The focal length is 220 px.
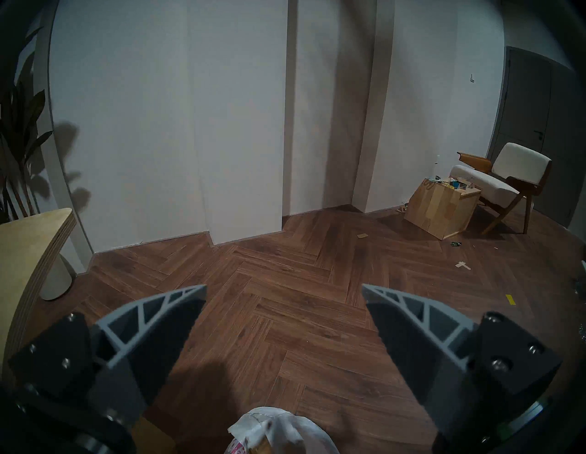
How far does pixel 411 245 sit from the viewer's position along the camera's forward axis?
1.511 m

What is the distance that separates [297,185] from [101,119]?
52.43 inches

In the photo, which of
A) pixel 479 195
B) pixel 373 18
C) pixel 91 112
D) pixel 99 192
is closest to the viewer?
pixel 91 112

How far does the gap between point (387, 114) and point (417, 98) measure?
1.187 ft

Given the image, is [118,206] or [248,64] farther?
[118,206]

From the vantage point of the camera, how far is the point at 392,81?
144.5 centimetres

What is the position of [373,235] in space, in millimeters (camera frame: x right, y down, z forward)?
(631, 69, 1609)

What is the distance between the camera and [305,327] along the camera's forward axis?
940 mm

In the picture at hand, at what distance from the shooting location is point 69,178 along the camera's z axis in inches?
41.50

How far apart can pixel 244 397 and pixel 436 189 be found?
1.719 meters

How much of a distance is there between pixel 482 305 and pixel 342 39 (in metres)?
1.857

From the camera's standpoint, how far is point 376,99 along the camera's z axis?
1.556 m

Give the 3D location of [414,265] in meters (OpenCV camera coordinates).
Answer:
(0.784, 0.246, 1.322)

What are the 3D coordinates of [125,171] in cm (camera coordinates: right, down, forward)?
(-94.7, -31.3, 119.3)

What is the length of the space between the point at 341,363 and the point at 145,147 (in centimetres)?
146.2

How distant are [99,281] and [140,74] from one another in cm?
114.2

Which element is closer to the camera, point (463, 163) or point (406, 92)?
point (406, 92)

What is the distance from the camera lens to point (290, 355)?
0.827 m

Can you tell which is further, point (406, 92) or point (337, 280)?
point (406, 92)

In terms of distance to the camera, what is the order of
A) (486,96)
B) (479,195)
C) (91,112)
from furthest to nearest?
1. (486,96)
2. (479,195)
3. (91,112)

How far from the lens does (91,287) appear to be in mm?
1046

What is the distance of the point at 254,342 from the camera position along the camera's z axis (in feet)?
2.861

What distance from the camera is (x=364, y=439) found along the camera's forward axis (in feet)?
1.865
